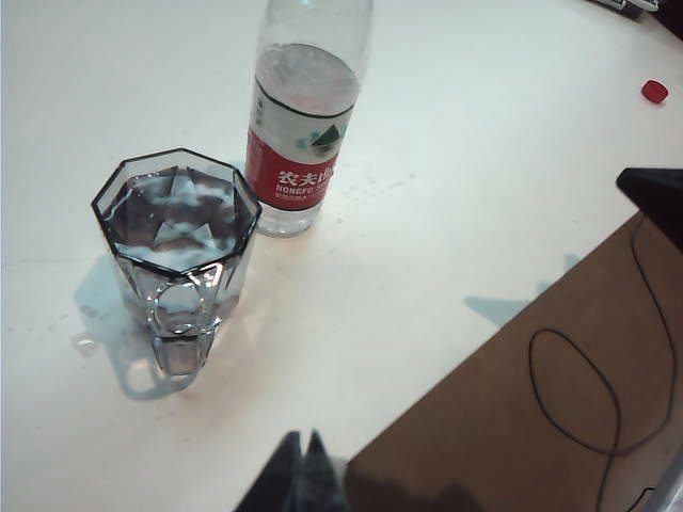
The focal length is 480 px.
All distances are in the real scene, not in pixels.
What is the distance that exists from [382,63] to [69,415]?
458mm

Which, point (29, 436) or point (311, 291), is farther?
point (311, 291)

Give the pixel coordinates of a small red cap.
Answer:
(653, 90)

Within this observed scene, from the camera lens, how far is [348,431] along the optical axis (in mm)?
317

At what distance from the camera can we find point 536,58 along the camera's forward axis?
25.58 inches

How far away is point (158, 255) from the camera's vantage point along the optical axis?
0.244 metres

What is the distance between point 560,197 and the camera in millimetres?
503

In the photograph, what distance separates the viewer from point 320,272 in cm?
37.8

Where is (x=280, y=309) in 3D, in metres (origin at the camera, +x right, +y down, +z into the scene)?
(-0.051, 0.038, 0.352)

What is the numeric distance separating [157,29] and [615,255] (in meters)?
0.517

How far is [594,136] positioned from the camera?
1.910 feet

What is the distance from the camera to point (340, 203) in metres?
0.423

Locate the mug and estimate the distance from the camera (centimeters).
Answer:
(176, 251), 24.8 centimeters

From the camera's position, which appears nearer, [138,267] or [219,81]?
[138,267]

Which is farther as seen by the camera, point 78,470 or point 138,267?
point 78,470

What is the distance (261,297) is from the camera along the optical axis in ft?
1.160

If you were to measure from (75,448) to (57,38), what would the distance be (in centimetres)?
36.9

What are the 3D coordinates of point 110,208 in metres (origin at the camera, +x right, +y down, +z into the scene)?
(-0.122, -0.025, 0.247)

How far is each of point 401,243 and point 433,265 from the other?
3.3 cm

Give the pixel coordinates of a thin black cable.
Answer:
(618,414)
